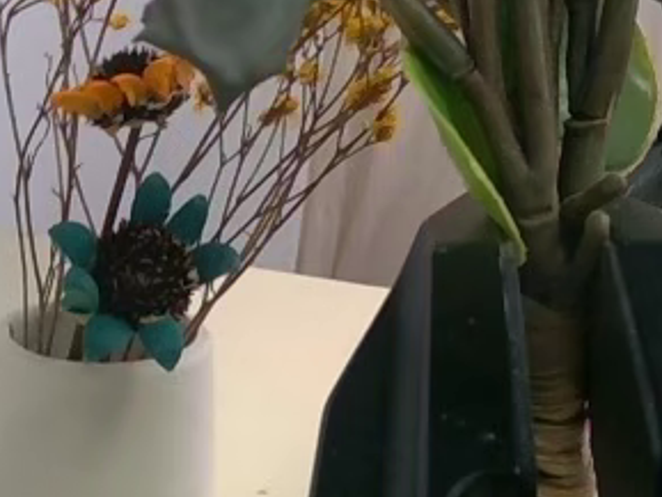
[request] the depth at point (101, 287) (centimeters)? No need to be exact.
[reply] 24 cm
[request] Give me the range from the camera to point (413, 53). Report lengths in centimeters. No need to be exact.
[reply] 9 cm
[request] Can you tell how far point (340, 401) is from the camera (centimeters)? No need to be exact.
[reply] 7 cm
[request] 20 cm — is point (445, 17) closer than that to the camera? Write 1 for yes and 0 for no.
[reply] 1
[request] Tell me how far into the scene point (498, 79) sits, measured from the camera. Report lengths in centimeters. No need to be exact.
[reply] 8 cm
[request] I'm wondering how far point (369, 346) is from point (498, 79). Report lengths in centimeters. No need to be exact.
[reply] 3 cm
